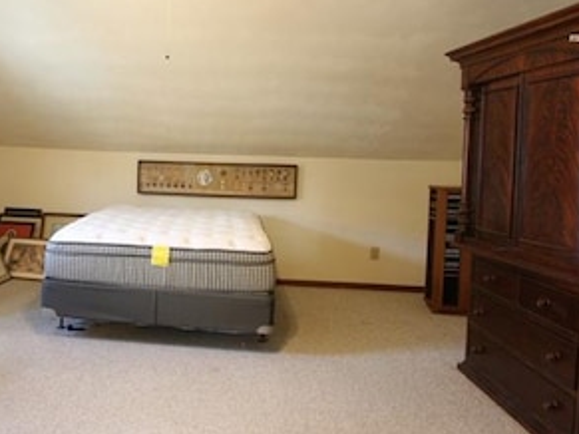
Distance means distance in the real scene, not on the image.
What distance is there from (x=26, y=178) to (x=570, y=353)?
4.80 metres

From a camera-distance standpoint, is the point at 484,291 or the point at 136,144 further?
the point at 136,144

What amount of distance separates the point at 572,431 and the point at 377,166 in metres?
3.26

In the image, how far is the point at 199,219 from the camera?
4675 mm

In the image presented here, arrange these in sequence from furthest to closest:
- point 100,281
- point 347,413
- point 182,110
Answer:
point 182,110, point 100,281, point 347,413

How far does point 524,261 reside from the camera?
294 centimetres

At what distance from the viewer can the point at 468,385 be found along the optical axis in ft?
11.3

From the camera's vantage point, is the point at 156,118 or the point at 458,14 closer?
the point at 458,14

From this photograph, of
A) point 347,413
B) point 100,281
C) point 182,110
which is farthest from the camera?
point 182,110

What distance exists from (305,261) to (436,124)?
1636 millimetres

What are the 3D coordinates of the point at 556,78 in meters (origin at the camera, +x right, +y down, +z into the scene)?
(1.11, -0.60, 2.82)

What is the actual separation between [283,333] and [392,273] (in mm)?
1837

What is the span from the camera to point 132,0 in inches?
151

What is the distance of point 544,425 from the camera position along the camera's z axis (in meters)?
2.83

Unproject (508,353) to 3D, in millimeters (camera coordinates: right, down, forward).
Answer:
(1025, 661, 3169)

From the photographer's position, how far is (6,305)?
4.18 metres

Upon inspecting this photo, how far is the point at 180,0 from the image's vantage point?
3866mm

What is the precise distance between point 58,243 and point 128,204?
1977 millimetres

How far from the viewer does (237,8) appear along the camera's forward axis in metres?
3.95

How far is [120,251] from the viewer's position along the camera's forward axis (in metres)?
3.57

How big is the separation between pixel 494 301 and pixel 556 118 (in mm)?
996

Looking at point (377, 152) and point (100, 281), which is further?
point (377, 152)

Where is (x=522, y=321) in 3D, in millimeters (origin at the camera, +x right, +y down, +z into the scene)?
(1046, 484, 3045)
